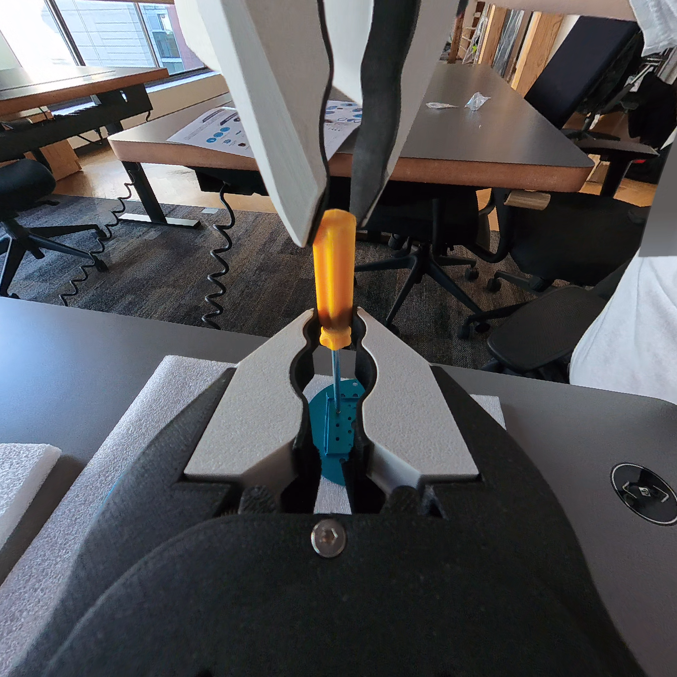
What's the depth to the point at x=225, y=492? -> 6.1 centimeters.
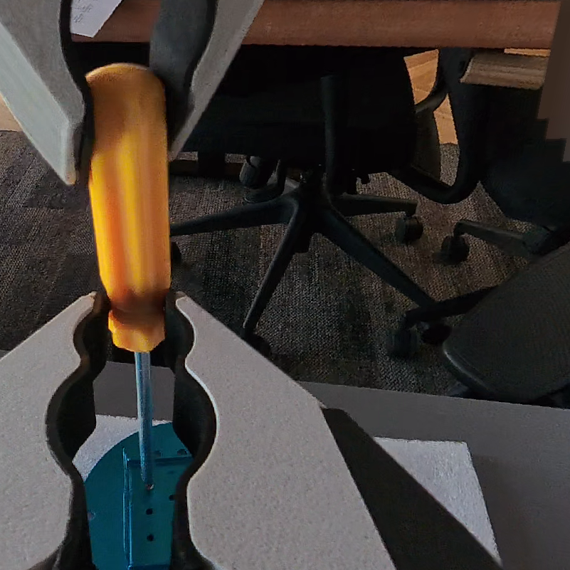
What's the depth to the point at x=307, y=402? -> 9.9 centimeters.
